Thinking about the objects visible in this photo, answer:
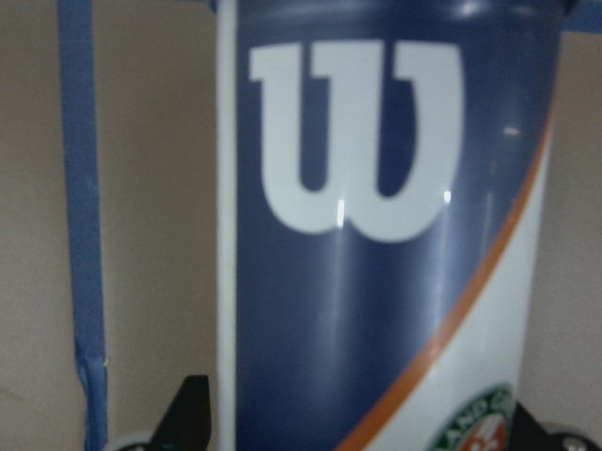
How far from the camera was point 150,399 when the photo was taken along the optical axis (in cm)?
15.5

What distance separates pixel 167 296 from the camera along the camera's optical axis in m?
0.148

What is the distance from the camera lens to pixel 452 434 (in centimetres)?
8.4

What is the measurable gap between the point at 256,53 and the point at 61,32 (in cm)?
8.9

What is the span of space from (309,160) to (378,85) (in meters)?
0.016

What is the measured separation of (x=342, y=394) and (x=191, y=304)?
0.084 metres

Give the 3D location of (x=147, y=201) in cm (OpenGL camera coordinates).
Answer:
(-5.0, 0.8, -14.2)

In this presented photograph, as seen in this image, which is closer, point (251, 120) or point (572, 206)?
point (251, 120)

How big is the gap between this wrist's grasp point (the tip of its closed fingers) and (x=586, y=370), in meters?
0.095

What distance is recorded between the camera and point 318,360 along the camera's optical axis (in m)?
0.078

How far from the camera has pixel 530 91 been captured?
0.087m

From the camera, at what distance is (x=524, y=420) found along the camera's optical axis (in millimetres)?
113

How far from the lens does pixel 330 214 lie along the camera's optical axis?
73mm

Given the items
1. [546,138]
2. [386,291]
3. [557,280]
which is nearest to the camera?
[386,291]

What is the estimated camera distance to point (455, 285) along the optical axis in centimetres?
7.8

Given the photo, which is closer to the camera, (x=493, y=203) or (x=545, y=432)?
(x=493, y=203)

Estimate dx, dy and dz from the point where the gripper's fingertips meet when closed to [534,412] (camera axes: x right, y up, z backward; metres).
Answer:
(0.077, -0.013, -0.006)

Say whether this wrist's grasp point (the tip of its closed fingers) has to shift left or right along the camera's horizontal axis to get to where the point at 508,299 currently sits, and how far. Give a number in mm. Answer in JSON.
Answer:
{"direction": "right", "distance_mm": 35}

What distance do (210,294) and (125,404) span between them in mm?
51

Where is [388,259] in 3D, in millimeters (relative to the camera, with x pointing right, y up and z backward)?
(15, -6, -74)

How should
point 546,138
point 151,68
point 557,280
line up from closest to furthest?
point 546,138
point 151,68
point 557,280

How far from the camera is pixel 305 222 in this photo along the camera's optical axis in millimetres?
75

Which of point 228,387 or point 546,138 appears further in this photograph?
point 228,387

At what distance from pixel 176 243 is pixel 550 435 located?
0.391 ft

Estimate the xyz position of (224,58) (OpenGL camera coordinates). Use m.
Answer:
(-0.024, 0.051, -0.133)

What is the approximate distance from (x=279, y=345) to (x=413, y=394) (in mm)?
26
